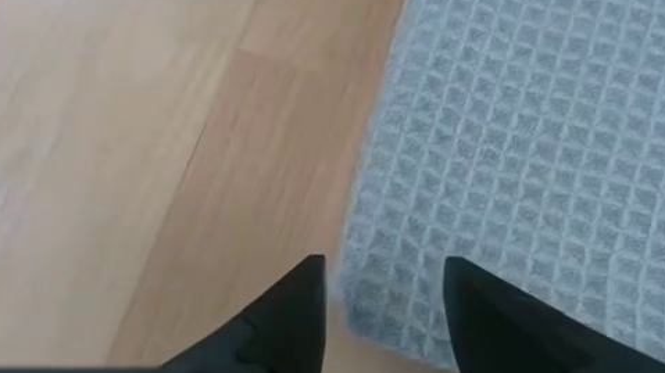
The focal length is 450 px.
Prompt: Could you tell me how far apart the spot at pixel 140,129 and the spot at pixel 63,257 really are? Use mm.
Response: Roughly 49mm.

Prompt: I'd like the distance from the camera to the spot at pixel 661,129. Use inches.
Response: Roughly 4.9in.

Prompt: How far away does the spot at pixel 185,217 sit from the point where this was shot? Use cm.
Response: Roughly 14.7cm.

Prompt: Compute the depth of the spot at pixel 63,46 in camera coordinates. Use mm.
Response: Roughly 167mm.

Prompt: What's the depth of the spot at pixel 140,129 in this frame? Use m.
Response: Roughly 0.156m.

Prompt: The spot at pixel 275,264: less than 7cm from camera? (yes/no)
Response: No.

